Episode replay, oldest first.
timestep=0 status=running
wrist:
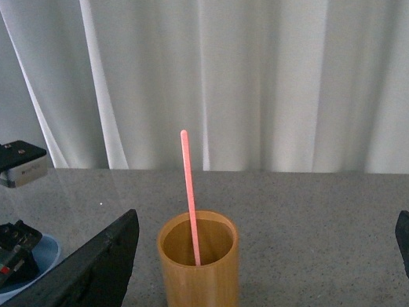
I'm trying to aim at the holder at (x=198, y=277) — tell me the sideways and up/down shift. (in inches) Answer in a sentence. For a straight-on approach to the holder at (x=198, y=277), shift the end effector 1.7 inches to the left and 6.9 inches down.
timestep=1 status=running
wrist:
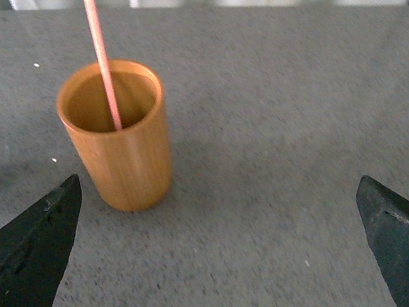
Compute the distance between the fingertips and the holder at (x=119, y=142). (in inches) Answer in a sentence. Measured at the fingertips, my distance to the holder at (x=119, y=142) is 5.8 inches.
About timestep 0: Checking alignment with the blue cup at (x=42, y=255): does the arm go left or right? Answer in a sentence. Compared with the jaws, the blue cup at (x=42, y=255) is off to the left.
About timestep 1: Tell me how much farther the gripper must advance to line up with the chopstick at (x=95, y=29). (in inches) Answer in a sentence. The fingertips would come level with the chopstick at (x=95, y=29) after a forward move of 7.2 inches.
